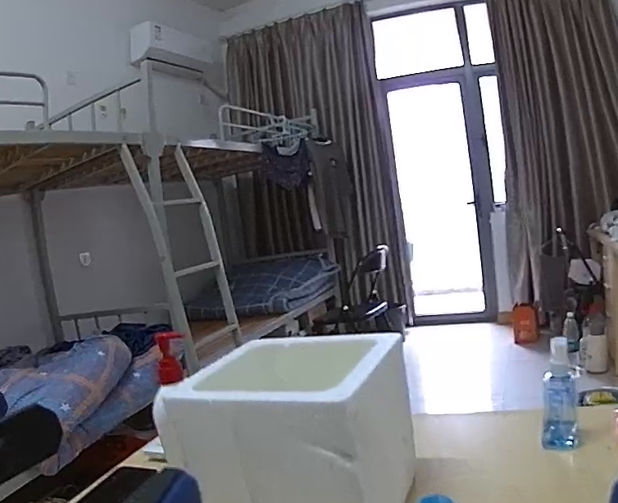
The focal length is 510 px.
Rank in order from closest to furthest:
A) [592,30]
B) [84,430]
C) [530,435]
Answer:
[530,435] → [84,430] → [592,30]

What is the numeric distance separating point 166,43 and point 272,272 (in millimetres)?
1948

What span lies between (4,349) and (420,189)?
10.447 ft

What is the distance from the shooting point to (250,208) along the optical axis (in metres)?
4.41

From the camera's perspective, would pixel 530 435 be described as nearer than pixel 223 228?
Yes

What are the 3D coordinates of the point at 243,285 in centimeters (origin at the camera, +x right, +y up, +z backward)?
(-47.8, -24.2, -365.9)

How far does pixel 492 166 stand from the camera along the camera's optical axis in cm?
372.8

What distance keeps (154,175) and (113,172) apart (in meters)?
0.76

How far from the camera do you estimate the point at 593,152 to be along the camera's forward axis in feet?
10.53

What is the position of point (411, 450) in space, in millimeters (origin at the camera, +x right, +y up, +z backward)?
(104, -208, -489)

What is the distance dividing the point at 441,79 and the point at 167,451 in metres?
3.89

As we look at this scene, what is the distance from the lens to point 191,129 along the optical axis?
3990mm

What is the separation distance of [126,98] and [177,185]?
84.0 cm

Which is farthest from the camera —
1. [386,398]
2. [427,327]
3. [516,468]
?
[427,327]

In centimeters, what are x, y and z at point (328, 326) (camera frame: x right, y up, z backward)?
(13.6, -53.1, -356.9)

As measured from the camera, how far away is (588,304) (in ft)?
8.98

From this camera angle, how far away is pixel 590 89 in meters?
3.17

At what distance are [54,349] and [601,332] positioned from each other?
297.0cm

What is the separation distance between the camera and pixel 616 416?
510mm

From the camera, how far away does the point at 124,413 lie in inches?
68.22

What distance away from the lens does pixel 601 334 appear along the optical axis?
7.888 feet

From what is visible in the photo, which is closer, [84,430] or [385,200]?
[84,430]

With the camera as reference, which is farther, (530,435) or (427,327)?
(427,327)
